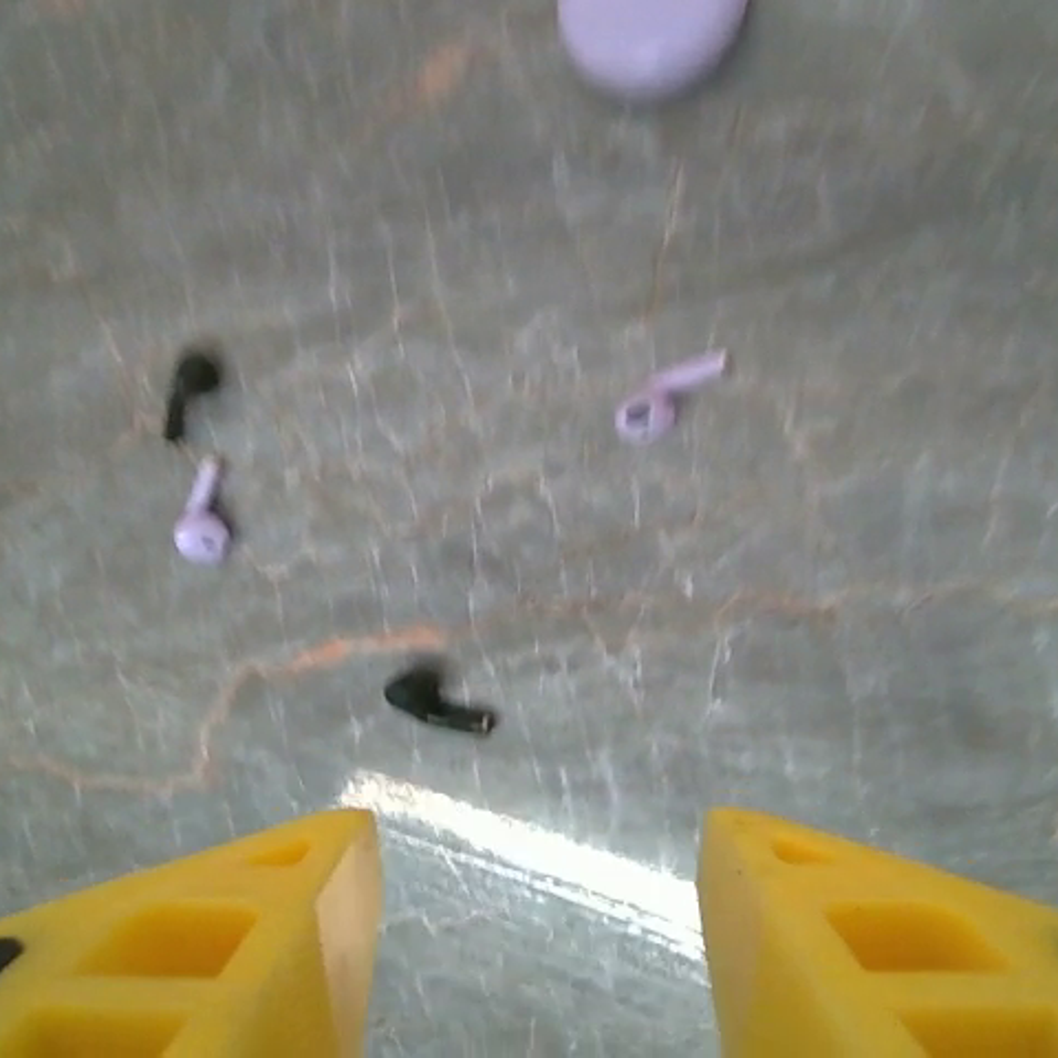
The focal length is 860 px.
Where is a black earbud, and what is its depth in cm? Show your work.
Position in the image: (439, 706)
Edge pixels: (396, 675), (493, 728)
Apparent size = √((493 − 396)² + (728 − 675)²) = 111 px
Actual size ≈ 3.2 cm
Depth = focal length × actual size ÷ apparent size = 860 × 3.2 ÷ 111 = 24.8 cm
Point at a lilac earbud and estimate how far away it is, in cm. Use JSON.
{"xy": [199, 527], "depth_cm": 27.6}
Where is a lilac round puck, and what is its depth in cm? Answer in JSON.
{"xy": [653, 34], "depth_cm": 21.3}
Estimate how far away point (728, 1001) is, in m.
0.082
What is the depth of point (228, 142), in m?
0.285
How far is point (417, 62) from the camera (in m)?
0.259
